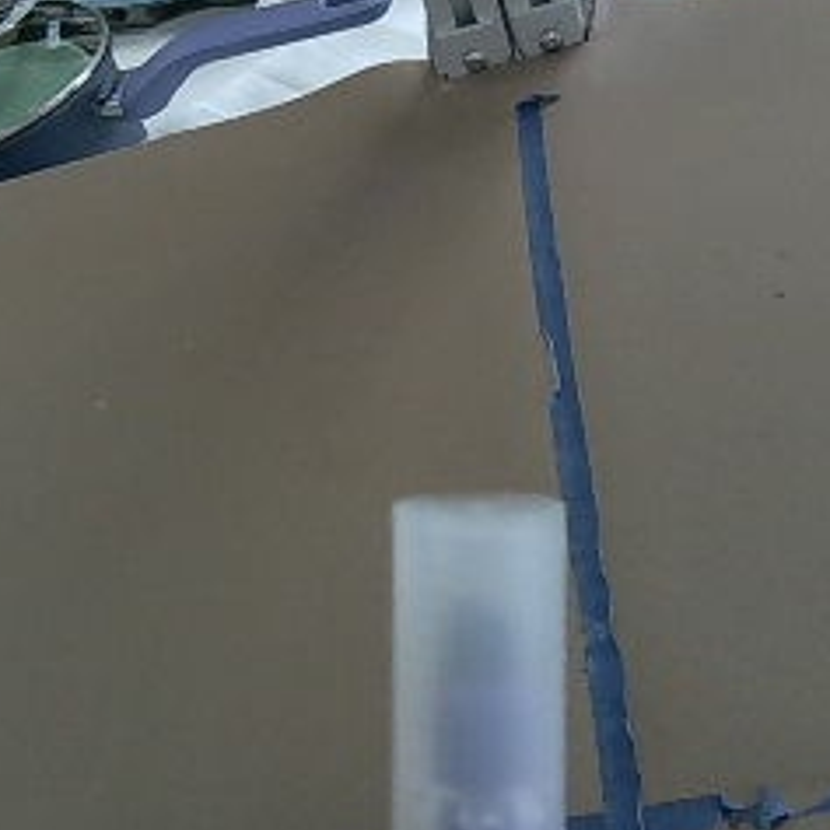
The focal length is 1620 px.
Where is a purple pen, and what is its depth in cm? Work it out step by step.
Position in the image: (481, 569)
Opposite edges: (393, 818), (561, 817)
Apparent span = √((561 − 393)² + (818 − 817)²) = 168 px
True span ≈ 1.5 cm
Depth = focal length × true span / apparent span = 1620 × 1.5 / 168 = 14.5 cm
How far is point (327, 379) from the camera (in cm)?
56.8
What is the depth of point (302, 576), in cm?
49.5
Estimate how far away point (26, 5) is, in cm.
91.0
